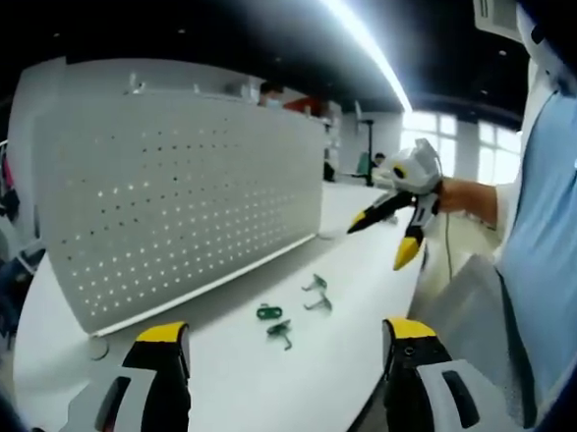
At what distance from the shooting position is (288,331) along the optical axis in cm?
29.4

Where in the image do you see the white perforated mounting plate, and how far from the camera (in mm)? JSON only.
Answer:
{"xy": [182, 202], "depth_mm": 318}

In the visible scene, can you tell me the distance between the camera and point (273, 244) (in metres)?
0.53

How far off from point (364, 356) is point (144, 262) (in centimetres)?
37.0

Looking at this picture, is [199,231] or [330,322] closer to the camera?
[330,322]

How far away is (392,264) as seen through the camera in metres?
0.50

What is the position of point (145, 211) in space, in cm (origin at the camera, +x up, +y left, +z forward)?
(0.9, 21.8, 26.8)

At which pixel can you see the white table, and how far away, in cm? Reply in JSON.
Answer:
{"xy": [260, 389], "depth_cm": 19.0}

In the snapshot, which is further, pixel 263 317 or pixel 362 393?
pixel 263 317

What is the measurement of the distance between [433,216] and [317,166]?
42.3 centimetres

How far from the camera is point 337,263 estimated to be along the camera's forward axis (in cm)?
51.3

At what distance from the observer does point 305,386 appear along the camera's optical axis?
0.643 ft

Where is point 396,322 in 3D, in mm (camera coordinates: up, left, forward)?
(-54, -56, 87)

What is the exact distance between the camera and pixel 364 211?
356mm

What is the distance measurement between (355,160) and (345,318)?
17.941 ft

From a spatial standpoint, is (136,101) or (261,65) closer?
(136,101)

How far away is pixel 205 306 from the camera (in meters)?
0.34

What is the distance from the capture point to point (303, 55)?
2486 millimetres

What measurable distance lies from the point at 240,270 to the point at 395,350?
0.42 metres
